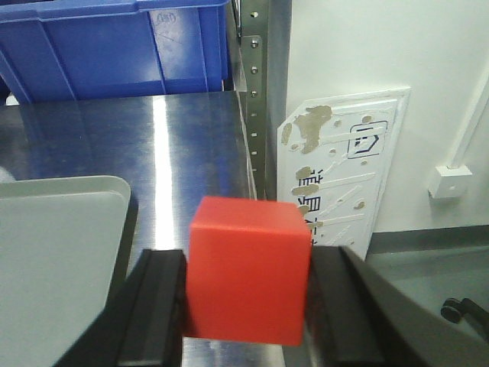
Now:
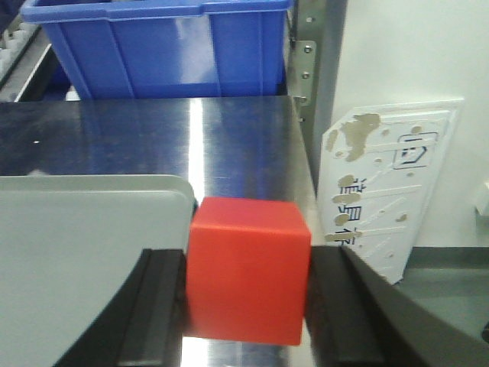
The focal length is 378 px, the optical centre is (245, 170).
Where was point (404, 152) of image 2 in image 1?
[357, 141]
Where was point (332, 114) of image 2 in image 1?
[285, 107]
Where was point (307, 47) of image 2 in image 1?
[253, 42]
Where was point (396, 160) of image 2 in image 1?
[350, 150]
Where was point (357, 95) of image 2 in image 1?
[307, 88]
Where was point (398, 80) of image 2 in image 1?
[346, 72]
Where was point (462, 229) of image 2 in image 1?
[418, 213]
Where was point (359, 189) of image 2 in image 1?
[317, 180]
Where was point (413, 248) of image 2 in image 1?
[373, 234]
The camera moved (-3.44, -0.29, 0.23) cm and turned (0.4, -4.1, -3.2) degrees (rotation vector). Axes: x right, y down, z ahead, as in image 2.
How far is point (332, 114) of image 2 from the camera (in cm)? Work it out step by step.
Match in image 1: (285, 107)
Lens distortion: small
With the camera's turn undone = (285, 107) rotated by (-0.4, 4.1, 3.2) degrees = (316, 112)
Disparity in x = 316 − 332 = -16 px
Pixels from centre = 316 − 245 = 71 px
Depth = (focal length × move right − pixels from centre × move ahead) ÷ disparity = (378 × (-3.44) − 71 × 0.23) ÷ (-16) = (-1300.32 − 16.33) ÷ (-16) = -1316.65 ÷ (-16) = 82.3 cm
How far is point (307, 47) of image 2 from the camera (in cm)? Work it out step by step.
Match in image 1: (253, 42)
Lens distortion: small
With the camera's turn undone = (253, 42) rotated by (-0.4, 4.1, 3.2) degrees = (287, 46)
Disparity in x = 287 − 307 = -20 px
Pixels from centre = 287 − 245 = 42 px
Depth = (focal length × move right − pixels from centre × move ahead) ÷ disparity = (378 × (-3.44) − 42 × 0.23) ÷ (-20) = (-1300.32 − 9.66) ÷ (-20) = -1309.98 ÷ (-20) = 65.5 cm
